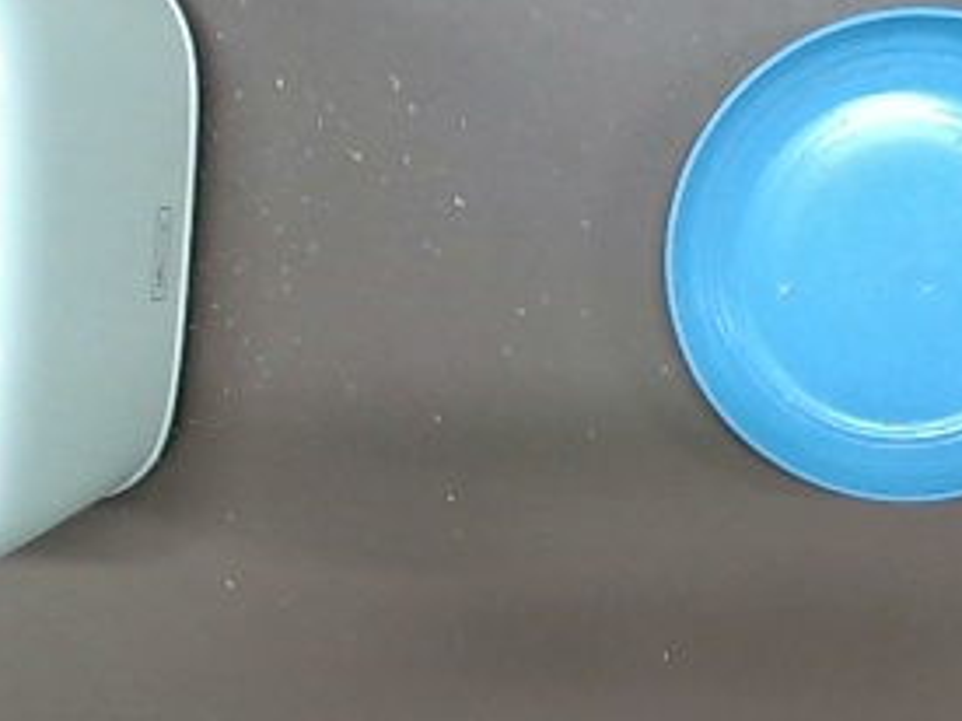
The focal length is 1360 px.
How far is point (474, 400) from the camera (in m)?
0.59
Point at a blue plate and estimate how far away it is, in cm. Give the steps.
Pixel: (921, 222)
Opposite edges: (914, 8), (914, 498)
Apparent span = 498 − 8 = 490 px
True span ≈ 19.8 cm
Distance = focal length × true span ÷ apparent span = 1360 × 19.8 ÷ 490 = 55.0 cm
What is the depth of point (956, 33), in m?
0.53
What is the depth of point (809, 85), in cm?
54.2
